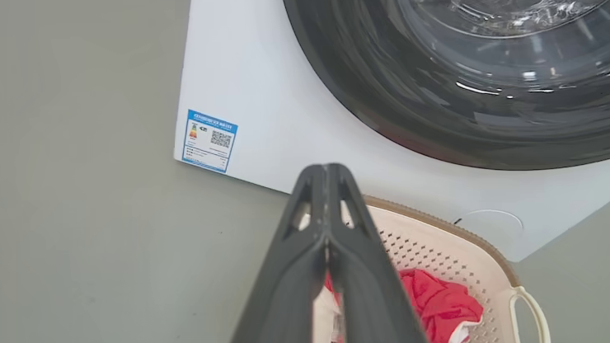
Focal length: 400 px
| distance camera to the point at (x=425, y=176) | 58.8 centimetres |
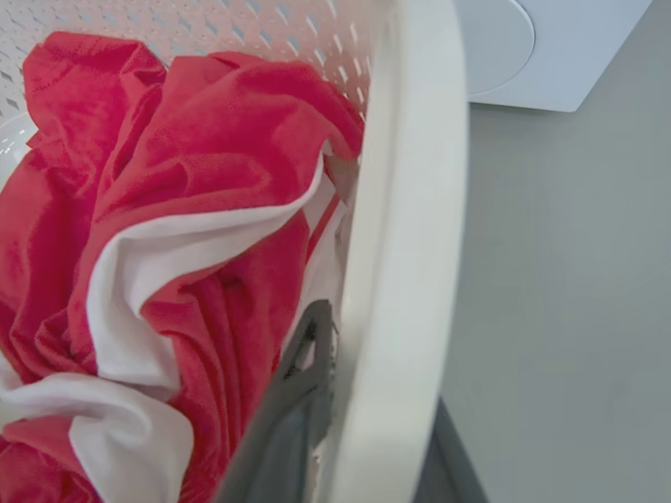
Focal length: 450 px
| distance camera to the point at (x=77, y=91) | 20.4 centimetres |
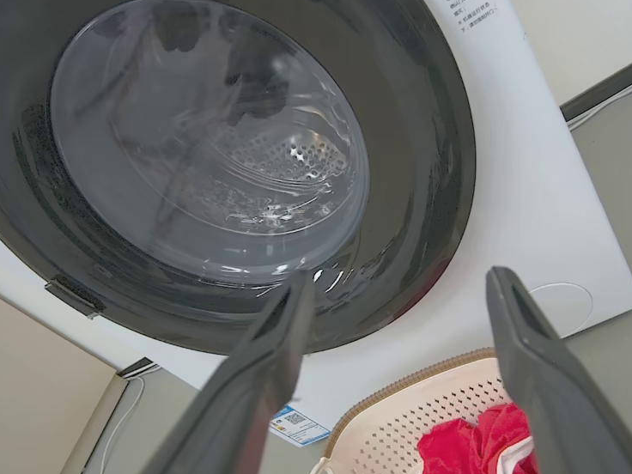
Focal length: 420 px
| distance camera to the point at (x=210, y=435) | 6.8 centimetres |
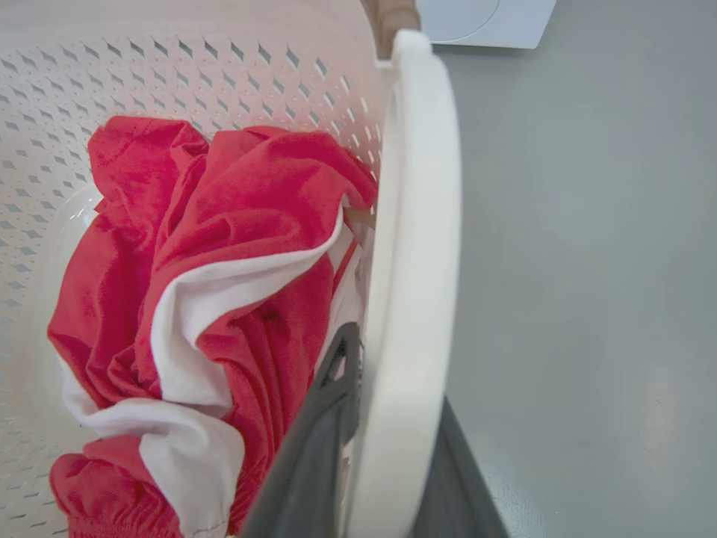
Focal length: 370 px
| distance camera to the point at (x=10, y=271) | 22.8 centimetres |
